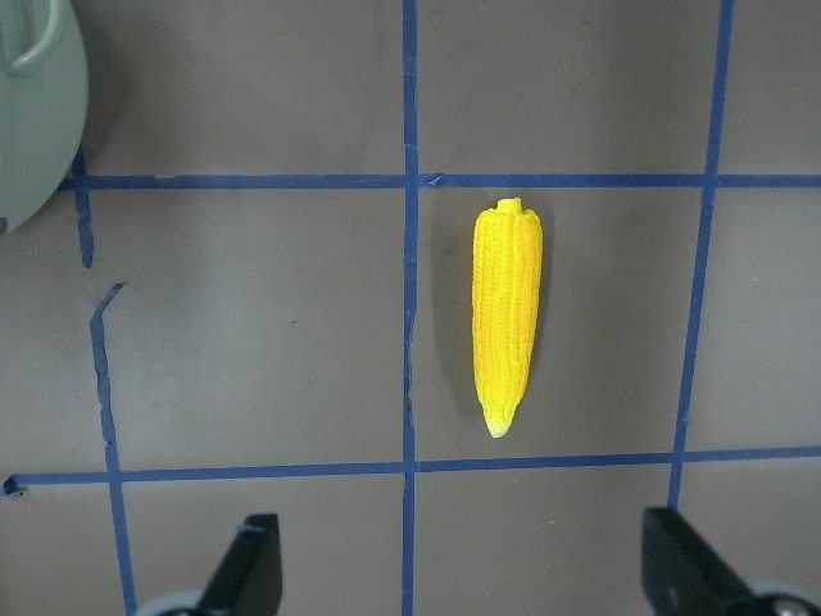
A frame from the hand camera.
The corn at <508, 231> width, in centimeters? 4.6 cm
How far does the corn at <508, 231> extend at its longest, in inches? 7.3 in
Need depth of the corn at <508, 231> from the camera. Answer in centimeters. 42.2 cm
